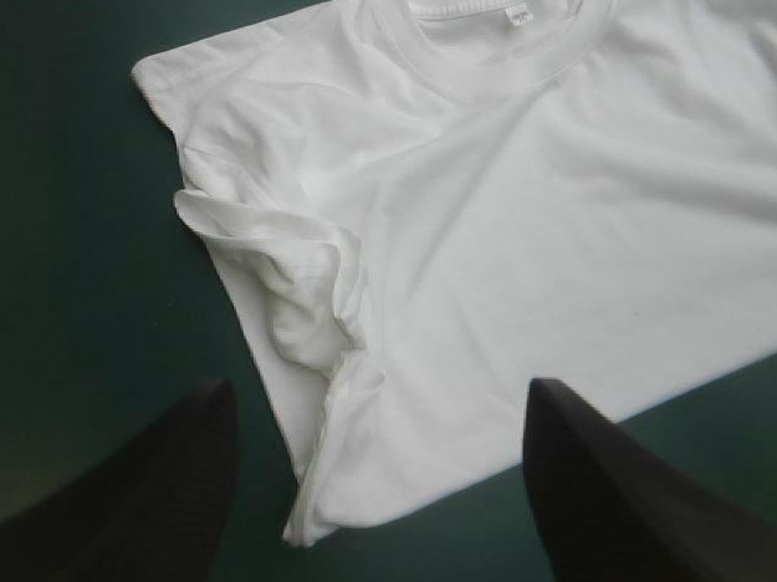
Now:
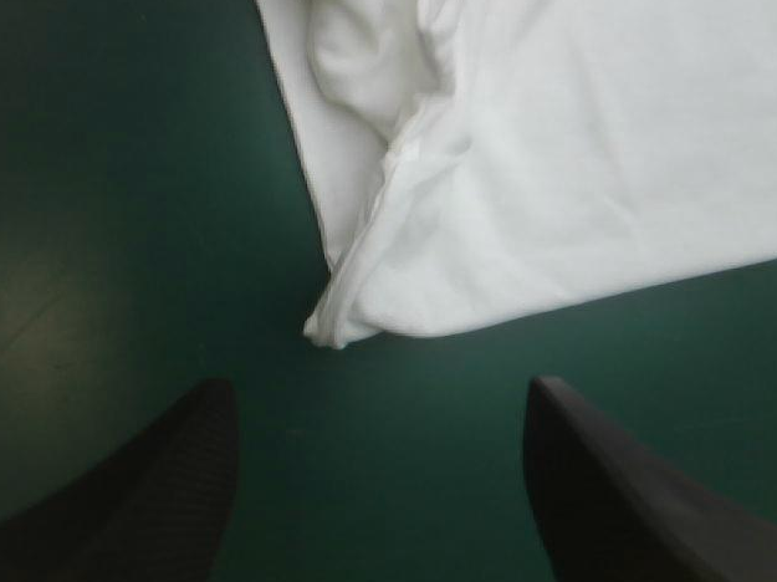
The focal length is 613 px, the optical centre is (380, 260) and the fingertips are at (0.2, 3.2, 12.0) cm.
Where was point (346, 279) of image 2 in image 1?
[306, 492]
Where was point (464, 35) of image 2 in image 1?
[370, 303]
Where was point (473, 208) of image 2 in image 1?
[395, 420]
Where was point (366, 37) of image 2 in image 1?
[305, 315]
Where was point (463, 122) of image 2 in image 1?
[376, 364]
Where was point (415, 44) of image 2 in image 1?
[334, 323]
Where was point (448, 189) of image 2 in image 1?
[375, 411]
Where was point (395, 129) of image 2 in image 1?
[332, 374]
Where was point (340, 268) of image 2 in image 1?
[303, 483]
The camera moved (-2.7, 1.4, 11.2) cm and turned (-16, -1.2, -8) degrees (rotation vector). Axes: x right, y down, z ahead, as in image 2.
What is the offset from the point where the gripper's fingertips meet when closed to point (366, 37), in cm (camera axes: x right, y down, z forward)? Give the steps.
Match in image 1: (305, 315)
Lens distortion: small
With the camera's turn undone = (305, 315) rotated by (16, 1.2, 8) degrees = (322, 133)
Disparity in y = 133 - 37 = 96 px
Pixels from centre = 133 - 260 = -127 px
Depth = (focal length · move down - pixels from centre · move ahead) / disparity = (613 · 1.4 - (-127) · 11.2) / 96 = (858.2 - (-1422.4)) / 96 = 2280.6 / 96 = 23.8 cm
Right of the camera = (x - centre x) · depth / focal length = (366 - 380) · 23.8 / 613 = -0.5 cm
Down from the camera = (y - centre y) · depth / focal length = (37 - 260) · 23.8 / 613 = -8.7 cm
Offset = (right, down, depth) - fingertips = (-0.5, -8.7, 23.8) - (0.2, 3.2, 12.0) = (-0.7, -11.9, 11.8) cm
Between the fingers? no
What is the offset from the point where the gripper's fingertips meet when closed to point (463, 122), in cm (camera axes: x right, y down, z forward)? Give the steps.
Match in image 1: (376, 364)
Lens distortion: small
With the camera's turn undone = (376, 364) rotated by (16, 1.2, 8) degrees = (386, 191)
Disparity in x = 386 - 463 = -77 px
Pixels from centre = 386 - 380 = 6 px
Depth = (focal length · move right - pixels from centre · move ahead) / disparity = (613 · (-2.7) - 6 · 11.2) / (-77) = (-1655.1 - 67.2) / (-77) = -1722.3 / (-77) = 22.4 cm
Right of the camera = (x - centre x) · depth / focal length = (463 - 380) · 22.4 / 613 = 3.0 cm
Down from the camera = (y - centre y) · depth / focal length = (122 - 260) · 22.4 / 613 = -5.0 cm
Offset = (right, down, depth) - fingertips = (3.0, -5.0, 22.4) - (0.2, 3.2, 12.0) = (2.8, -8.2, 10.4) cm
Between the fingers? no
